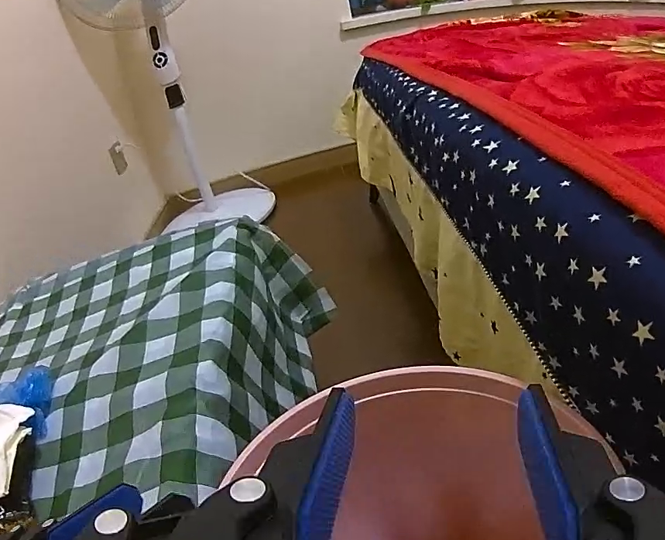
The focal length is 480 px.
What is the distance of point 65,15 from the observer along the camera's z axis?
101.1 centimetres

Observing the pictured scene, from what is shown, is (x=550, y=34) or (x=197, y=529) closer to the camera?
(x=197, y=529)

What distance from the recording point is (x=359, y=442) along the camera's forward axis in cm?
32.9

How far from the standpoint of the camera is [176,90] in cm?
126.6

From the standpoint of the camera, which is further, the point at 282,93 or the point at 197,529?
the point at 282,93

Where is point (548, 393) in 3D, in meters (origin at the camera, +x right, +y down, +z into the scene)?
(0.137, 0.080, 0.277)

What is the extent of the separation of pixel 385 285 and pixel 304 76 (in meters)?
0.840

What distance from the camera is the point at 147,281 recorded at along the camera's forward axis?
1.748 feet

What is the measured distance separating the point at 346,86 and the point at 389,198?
0.784 m

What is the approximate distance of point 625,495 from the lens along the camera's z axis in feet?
0.209

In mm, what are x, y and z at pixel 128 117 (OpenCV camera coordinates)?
(-682, -488, 1398)

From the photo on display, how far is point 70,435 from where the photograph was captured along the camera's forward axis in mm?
341

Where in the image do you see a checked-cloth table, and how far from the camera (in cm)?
[162, 319], 43.4 cm

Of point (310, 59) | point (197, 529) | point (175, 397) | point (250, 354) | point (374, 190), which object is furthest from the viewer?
point (310, 59)

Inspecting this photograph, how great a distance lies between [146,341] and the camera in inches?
16.32

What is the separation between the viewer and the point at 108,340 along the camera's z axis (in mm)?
445

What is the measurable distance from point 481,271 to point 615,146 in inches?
6.24

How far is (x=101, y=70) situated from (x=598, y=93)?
1383mm
